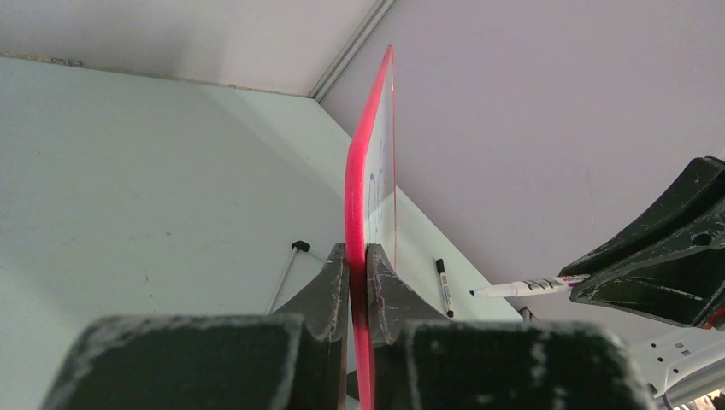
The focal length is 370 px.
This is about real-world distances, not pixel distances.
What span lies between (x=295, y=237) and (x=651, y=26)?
2.364 ft

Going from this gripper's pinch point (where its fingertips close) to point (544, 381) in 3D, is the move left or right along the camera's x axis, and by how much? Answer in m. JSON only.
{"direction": "right", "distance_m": 0.017}

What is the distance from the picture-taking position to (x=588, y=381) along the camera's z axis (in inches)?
1.23

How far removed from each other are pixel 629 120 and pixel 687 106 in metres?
0.086

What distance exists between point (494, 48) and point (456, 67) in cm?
8.5

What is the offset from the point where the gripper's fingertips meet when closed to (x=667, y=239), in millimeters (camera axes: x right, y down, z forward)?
(192, 3, 80)

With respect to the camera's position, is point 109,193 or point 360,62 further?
point 360,62

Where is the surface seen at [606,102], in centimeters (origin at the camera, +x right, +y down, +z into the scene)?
(46.2, -19.8, 69.8)

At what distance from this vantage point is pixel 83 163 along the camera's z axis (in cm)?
35.5

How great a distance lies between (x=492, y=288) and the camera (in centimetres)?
24.9

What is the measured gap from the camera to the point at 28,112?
1.167 feet

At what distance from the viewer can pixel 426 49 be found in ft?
2.676

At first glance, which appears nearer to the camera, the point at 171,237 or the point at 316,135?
the point at 171,237

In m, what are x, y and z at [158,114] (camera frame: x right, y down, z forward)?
(-0.274, -0.121, 0.484)

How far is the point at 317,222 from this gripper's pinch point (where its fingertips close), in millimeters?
400

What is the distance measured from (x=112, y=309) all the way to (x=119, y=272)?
3.6 cm

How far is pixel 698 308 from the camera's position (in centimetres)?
23.5

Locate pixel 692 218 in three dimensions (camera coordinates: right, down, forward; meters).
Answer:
(0.212, 0.008, 0.236)

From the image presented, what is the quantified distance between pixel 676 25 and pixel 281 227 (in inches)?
29.59

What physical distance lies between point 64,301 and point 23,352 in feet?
0.131

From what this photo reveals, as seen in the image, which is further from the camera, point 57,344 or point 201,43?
point 201,43

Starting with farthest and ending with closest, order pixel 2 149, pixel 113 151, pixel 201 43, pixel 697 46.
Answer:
1. pixel 697 46
2. pixel 201 43
3. pixel 113 151
4. pixel 2 149

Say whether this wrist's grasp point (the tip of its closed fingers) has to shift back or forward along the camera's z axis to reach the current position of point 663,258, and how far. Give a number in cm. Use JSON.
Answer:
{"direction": "forward", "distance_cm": 7.6}

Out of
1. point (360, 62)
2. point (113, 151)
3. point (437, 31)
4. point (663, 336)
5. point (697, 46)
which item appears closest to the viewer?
point (113, 151)

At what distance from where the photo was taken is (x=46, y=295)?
25.7cm

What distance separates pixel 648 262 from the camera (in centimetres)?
22.9

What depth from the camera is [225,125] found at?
1.879ft
